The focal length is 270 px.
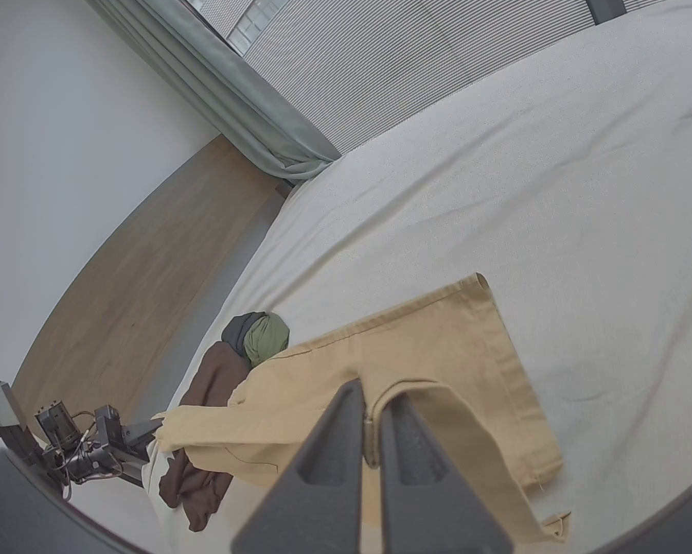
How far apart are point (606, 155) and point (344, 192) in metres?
0.688

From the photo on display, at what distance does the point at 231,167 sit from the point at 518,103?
3.862ft

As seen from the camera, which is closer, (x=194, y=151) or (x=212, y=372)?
(x=212, y=372)

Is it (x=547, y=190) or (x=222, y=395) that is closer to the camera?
(x=547, y=190)

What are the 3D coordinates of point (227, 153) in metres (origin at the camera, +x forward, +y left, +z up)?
(1.146, 0.582, 0.578)

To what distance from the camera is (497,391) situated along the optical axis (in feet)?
0.707

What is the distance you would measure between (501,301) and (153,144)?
136.5 centimetres

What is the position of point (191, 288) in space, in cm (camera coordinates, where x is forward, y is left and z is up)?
(95.0, 59.0, -5.3)

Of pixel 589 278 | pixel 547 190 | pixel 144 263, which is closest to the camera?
pixel 589 278

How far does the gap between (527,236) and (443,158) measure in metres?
0.325

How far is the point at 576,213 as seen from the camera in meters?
0.243

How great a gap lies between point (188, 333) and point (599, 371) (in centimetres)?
109.6

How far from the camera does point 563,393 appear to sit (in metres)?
0.175

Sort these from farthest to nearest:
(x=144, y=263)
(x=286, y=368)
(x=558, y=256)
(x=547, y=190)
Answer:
(x=144, y=263) > (x=286, y=368) > (x=547, y=190) > (x=558, y=256)

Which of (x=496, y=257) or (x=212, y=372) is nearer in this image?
(x=496, y=257)

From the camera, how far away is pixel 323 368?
1.323ft

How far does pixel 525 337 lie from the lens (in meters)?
0.227

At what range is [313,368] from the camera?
41.5 cm

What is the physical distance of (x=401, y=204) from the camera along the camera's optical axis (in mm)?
536

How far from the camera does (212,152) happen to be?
1.095 m

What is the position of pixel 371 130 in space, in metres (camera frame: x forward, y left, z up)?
(1.109, -0.112, 0.670)

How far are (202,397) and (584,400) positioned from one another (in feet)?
2.039

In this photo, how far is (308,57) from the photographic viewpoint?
91.2 cm
